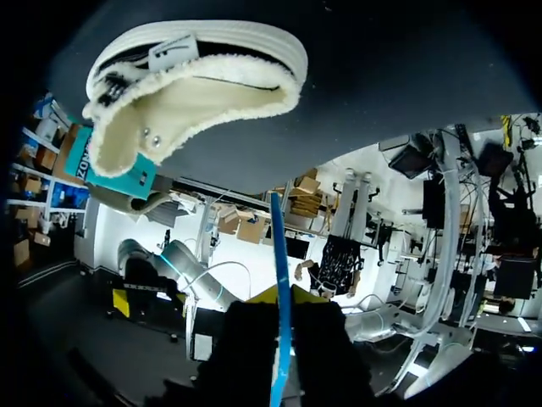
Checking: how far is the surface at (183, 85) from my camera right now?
5 in
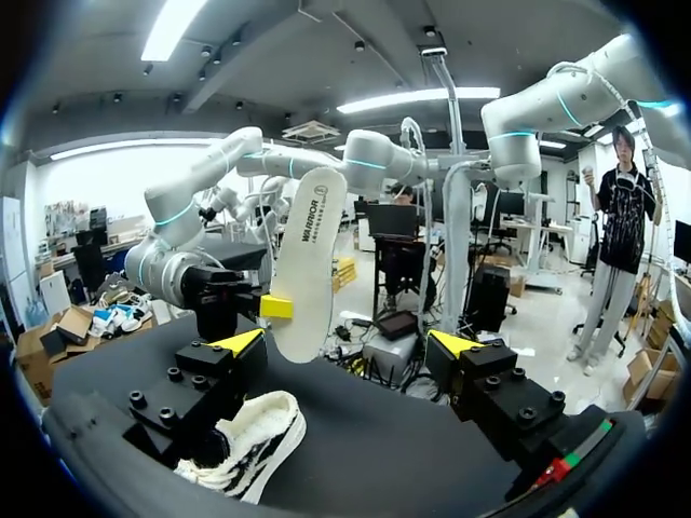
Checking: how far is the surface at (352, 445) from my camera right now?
9 in
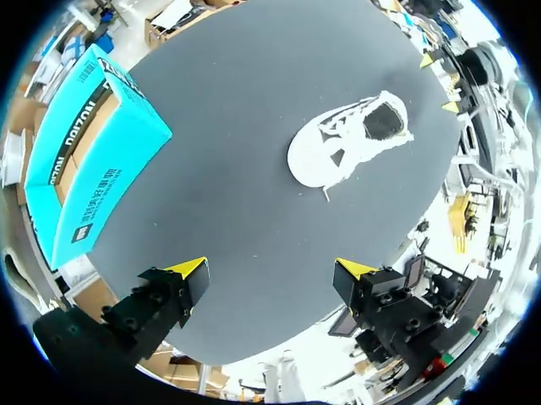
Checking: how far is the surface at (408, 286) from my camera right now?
34 in
